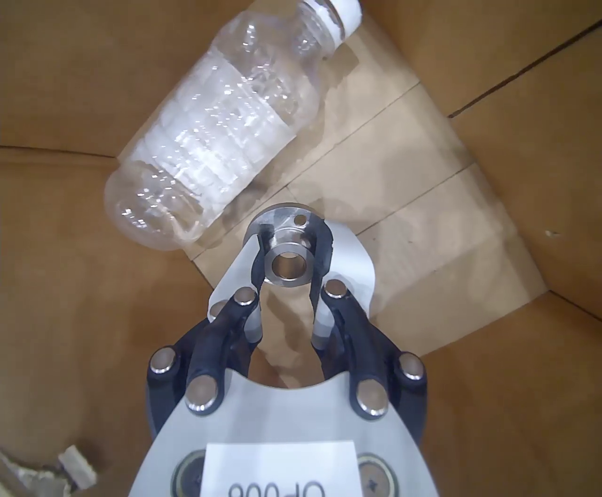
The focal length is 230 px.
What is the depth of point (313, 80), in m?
0.128
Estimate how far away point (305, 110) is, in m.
0.133
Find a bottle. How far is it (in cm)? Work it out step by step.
Location: (211, 137)
Opposite edges: (188, 74), (281, 149)
Span in pixels = √((281 - 188)² + (149 - 74)²) = 119 px
Actual span ≈ 6.5 cm
Depth = focal length · actual span / span in pixels = 230 · 6.5 / 119 = 12.6 cm
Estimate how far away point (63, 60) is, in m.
0.099
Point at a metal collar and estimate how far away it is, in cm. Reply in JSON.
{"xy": [281, 221], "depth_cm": 12.5}
